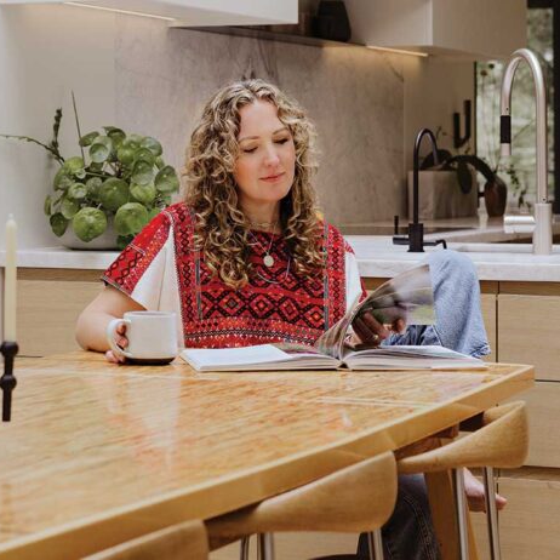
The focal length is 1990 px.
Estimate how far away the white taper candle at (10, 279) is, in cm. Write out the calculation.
Edge pixels: (11, 216), (9, 342)
True span ≈ 17.4 cm
Apparent span = √((11 − 9)² + (342 − 216)²) = 126 px
Depth = focal length × true span ÷ apparent span = 1990 × 17.4 ÷ 126 = 274.8 cm
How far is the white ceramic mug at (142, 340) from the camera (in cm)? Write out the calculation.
Edge pixels: (107, 338), (179, 338)
True span ≈ 13.2 cm
Apparent span = 179 − 107 = 72 px
Depth = focal length × true span ÷ apparent span = 1990 × 13.2 ÷ 72 = 364.8 cm
